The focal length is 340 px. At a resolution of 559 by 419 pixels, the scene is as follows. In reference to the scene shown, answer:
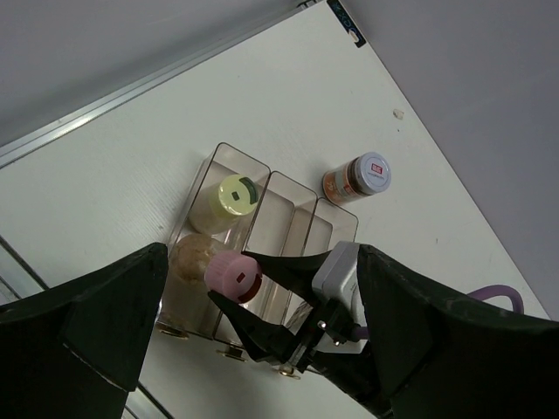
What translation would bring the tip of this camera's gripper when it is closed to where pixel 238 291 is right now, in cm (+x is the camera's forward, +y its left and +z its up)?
(17.7, 2.8, -5.9)

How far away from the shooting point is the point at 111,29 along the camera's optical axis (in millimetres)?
371

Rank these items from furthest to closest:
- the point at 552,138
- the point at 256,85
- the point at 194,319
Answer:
the point at 552,138 → the point at 256,85 → the point at 194,319

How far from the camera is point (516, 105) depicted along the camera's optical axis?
599 mm

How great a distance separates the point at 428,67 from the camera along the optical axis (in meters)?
0.66

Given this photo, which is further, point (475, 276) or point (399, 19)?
point (475, 276)

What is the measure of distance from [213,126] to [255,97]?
9.3cm

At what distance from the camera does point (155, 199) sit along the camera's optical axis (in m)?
0.44

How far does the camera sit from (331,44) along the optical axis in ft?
2.13

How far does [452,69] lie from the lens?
2.072 feet

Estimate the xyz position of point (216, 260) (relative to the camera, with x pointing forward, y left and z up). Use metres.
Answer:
(0.338, 0.056, -0.047)

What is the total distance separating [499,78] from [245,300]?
58.9 centimetres

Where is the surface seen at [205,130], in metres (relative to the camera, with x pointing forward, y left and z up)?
(0.489, 0.096, 0.118)

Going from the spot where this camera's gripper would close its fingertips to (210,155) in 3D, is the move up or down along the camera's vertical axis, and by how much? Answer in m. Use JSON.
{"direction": "up", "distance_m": 0.092}

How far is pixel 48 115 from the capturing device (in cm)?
41.3

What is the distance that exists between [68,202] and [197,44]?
0.32 meters

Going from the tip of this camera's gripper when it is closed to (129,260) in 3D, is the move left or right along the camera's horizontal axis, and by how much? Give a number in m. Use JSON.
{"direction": "left", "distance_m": 0.045}

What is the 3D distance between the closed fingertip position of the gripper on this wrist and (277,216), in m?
0.37

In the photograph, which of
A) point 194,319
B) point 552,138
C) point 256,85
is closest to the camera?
point 194,319

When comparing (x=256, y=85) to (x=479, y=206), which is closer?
(x=256, y=85)

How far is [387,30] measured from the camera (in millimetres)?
666

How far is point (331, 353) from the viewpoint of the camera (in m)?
0.26

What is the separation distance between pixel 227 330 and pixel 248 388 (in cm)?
8.1

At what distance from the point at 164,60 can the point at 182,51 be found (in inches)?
1.45

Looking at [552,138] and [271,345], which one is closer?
[271,345]

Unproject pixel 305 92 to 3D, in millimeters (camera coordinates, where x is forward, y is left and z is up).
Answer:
(593, -56, 209)

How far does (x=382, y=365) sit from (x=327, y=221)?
449mm
